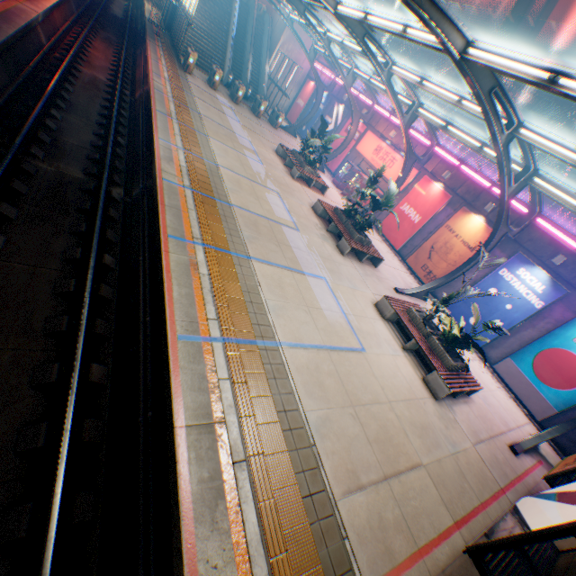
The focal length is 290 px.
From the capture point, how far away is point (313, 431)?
557 cm

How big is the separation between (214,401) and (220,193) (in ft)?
25.9

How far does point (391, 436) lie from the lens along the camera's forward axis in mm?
6734

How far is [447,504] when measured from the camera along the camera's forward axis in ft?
20.6

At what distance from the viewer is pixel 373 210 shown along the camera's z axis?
13.4 m

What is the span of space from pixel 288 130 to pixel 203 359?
28.0 metres

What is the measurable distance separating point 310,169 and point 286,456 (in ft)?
55.3

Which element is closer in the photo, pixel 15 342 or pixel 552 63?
pixel 15 342

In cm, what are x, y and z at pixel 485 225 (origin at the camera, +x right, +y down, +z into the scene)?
(1034, -327, 1507)

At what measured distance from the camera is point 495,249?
14.6 m

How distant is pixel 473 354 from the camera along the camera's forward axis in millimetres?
14289

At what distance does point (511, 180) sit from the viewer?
34.4 ft

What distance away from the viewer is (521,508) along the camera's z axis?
487 cm

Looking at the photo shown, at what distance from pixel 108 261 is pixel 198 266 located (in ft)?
7.17

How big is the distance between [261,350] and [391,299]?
6.80m

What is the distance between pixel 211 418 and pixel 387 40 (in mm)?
43748

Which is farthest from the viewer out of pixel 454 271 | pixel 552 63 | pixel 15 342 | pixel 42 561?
pixel 552 63

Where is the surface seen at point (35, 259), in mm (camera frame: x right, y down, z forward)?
(-5369, -603, 6125)

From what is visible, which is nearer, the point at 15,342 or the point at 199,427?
the point at 199,427

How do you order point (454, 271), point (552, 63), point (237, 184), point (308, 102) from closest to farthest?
1. point (237, 184)
2. point (454, 271)
3. point (552, 63)
4. point (308, 102)

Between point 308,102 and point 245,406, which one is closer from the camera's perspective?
point 245,406

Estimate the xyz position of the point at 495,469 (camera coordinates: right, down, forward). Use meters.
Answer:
(5.97, 5.22, 8.29)

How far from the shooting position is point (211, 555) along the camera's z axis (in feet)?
11.5
